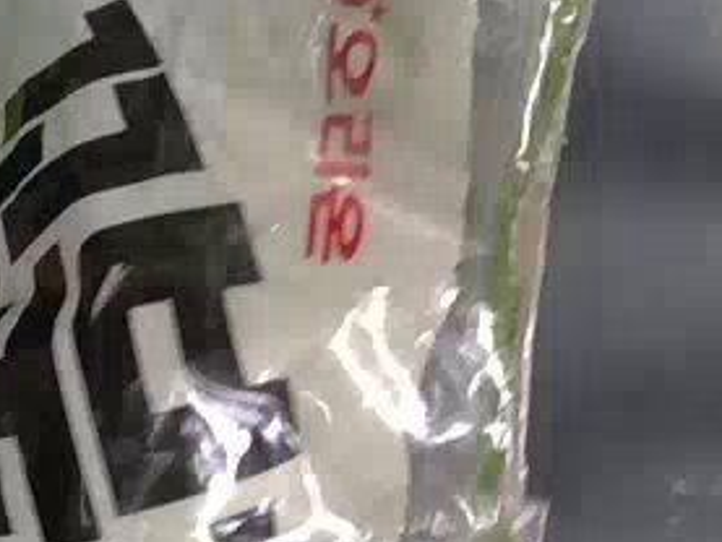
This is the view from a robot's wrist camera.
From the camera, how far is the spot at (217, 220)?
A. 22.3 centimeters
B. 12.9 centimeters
B
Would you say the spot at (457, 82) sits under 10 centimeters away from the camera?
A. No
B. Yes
A
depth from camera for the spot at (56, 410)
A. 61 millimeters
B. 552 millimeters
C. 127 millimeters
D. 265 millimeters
C
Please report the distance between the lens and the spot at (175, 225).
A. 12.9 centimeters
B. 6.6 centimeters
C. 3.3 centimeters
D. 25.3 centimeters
A
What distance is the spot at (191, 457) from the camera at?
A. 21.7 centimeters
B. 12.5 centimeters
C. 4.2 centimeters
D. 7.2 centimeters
B
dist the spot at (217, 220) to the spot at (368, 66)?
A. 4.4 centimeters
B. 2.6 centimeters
B
